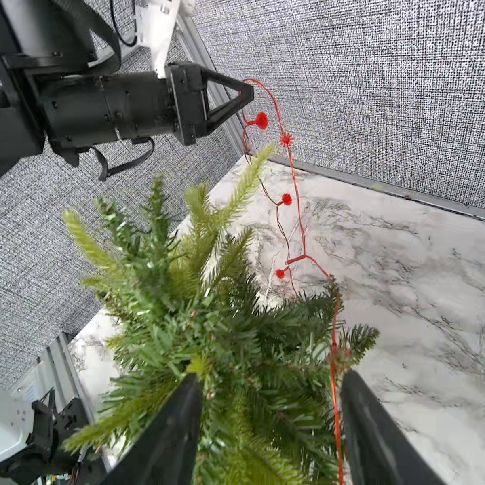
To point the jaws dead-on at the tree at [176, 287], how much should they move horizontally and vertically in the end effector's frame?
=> Left by 6.5 centimeters / down by 2.4 centimeters.
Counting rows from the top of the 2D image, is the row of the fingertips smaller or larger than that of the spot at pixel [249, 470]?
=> Smaller.
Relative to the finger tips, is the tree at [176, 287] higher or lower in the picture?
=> Higher.
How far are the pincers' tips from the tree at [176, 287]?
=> 11.1 centimeters.
